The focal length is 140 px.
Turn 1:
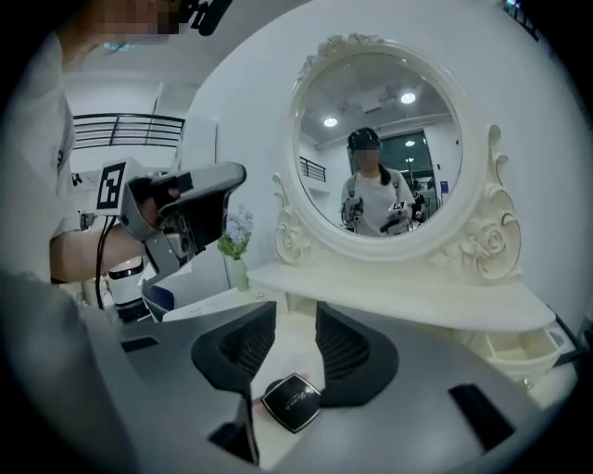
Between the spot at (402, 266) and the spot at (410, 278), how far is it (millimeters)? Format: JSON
{"estimate_mm": 35}
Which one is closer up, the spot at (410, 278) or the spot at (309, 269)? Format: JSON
{"estimate": "spot at (410, 278)"}
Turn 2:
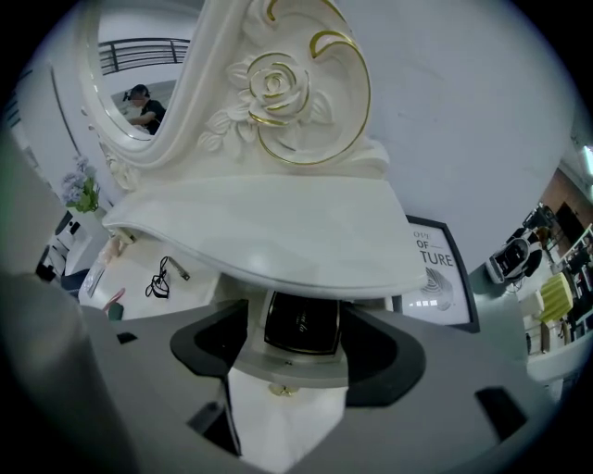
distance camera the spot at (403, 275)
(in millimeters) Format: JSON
{"estimate_mm": 81}
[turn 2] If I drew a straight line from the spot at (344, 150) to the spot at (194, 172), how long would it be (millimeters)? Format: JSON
{"estimate_mm": 234}
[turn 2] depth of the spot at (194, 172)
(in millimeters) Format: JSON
{"estimate_mm": 196}
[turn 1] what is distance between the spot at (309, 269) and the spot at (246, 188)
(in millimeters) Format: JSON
{"estimate_mm": 486}
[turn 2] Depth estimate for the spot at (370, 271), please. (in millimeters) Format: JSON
{"estimate_mm": 86}
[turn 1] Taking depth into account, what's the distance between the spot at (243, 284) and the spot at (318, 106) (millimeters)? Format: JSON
{"estimate_mm": 702}
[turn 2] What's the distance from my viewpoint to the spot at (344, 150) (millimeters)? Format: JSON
{"estimate_mm": 132}
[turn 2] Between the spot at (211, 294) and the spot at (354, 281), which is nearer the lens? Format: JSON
{"estimate": "spot at (354, 281)"}
